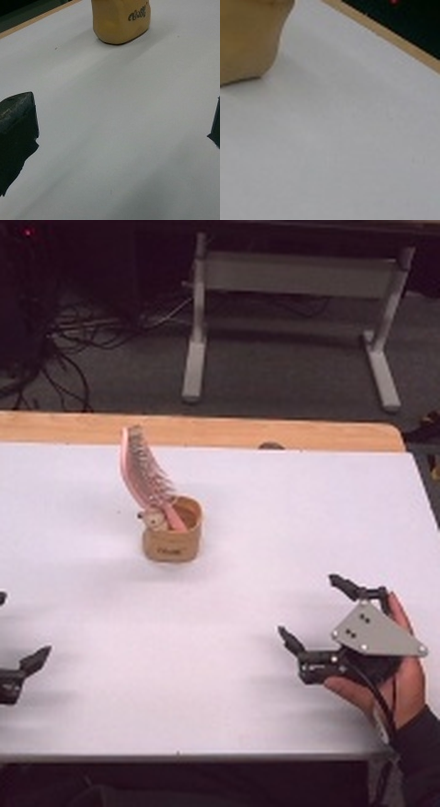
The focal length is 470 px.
camera depth of the holder at [225, 3]:
25.0 centimeters.
deeper of pixel [229, 107] and pixel [415, 11]:
Pixel [415, 11].
depth of pixel [370, 46]:
43.7 centimeters.
pixel [308, 219] depth estimate:
20.9 centimeters.
pixel [340, 99] vs pixel [419, 22] closest:
Pixel [340, 99].
line length the holder at [225, 3] to pixel [370, 46]:
20.8 centimeters.
pixel [372, 73] distance from viewpoint:
38.4 centimeters.
